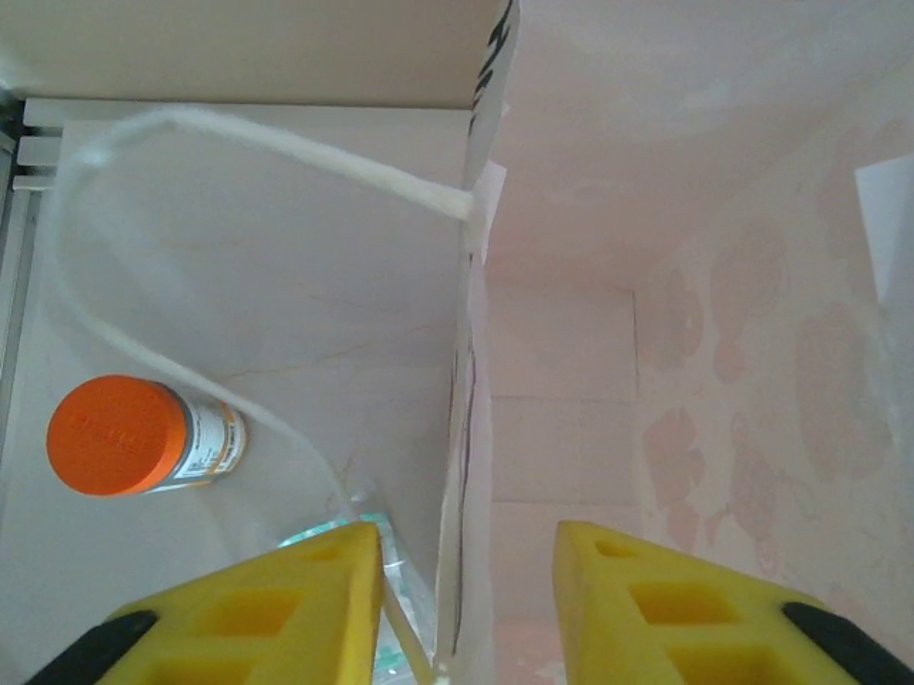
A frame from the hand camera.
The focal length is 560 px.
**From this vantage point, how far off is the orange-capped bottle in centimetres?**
23.7 centimetres

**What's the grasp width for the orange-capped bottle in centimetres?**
5.0 centimetres

